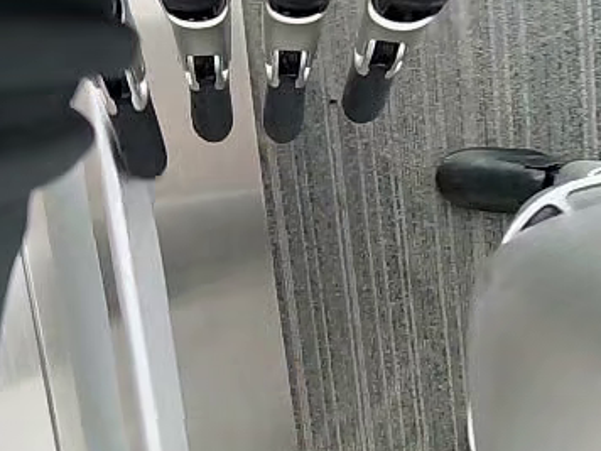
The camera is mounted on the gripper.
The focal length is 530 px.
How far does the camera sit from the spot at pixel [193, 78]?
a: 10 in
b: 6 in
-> b
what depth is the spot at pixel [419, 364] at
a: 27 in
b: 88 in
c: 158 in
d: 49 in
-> a
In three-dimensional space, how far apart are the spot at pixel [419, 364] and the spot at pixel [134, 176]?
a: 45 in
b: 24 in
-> b
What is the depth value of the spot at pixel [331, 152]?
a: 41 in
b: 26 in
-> b
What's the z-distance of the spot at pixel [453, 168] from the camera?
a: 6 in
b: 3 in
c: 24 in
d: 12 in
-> c
